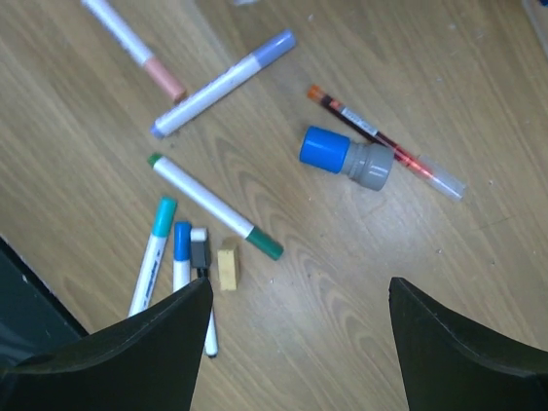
Say the depth of the purple-capped marker seen at (284, 41). Answer in a sentence.

The purple-capped marker seen at (284, 41) sits 266mm from the camera.

Would you need to slide right to line up with the purple-capped marker seen at (284, 41)? Write 1 for yes and 0 for no.

0

